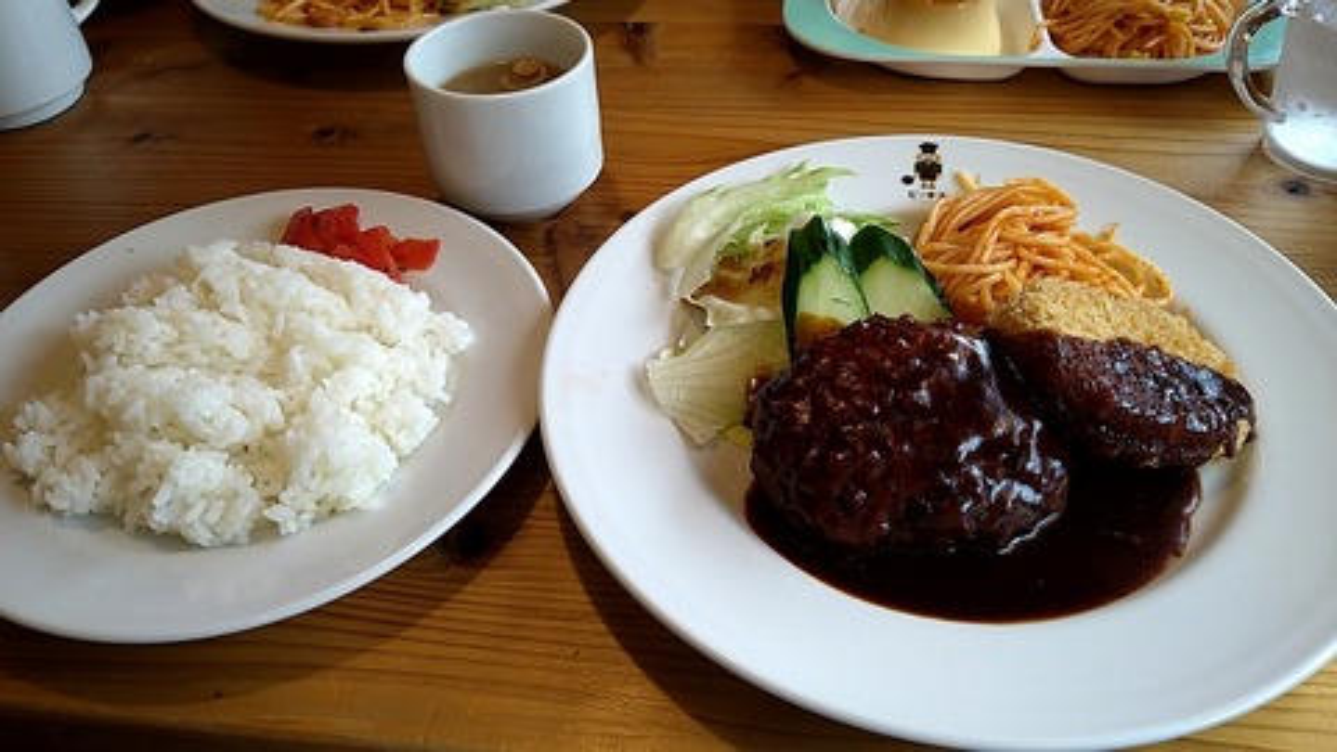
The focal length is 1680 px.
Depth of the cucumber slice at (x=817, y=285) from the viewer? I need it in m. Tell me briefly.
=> 0.580 m from the camera.
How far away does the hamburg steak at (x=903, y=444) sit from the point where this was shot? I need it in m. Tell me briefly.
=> Close to 0.514 m.
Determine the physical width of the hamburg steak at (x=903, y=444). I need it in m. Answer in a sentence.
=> That'd be about 0.099 m.
